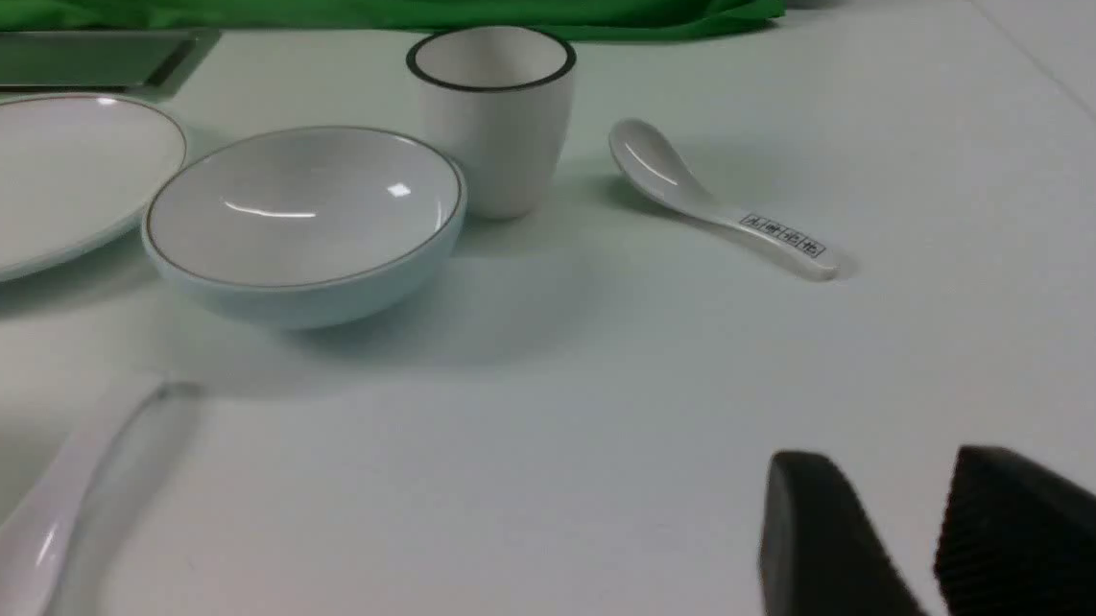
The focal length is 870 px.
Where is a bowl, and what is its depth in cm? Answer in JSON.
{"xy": [302, 228], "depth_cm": 41.6}
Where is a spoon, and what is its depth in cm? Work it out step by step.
Location: (653, 166)
Opposite edges: (610, 133), (819, 279)
Size in the image = √((819 - 610)² + (279 - 133)²) = 255 px
Physical size ≈ 12.6 cm
Distance from the camera = focal length · physical size / size in the image = 870 · 12.6 / 255 = 43.0 cm
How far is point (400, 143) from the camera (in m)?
0.393
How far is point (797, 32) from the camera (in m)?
0.623
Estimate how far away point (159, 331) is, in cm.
35.7
